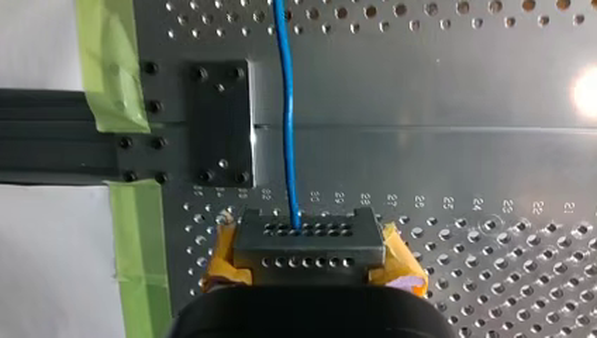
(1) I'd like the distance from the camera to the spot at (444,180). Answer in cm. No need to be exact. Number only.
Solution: 31
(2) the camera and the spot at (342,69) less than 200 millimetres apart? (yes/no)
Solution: no
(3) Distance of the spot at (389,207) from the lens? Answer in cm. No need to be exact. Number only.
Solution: 32
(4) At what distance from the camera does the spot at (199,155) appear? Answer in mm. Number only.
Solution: 345
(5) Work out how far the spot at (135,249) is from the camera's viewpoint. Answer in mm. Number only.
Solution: 385
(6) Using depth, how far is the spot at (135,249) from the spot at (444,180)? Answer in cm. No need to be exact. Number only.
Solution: 27
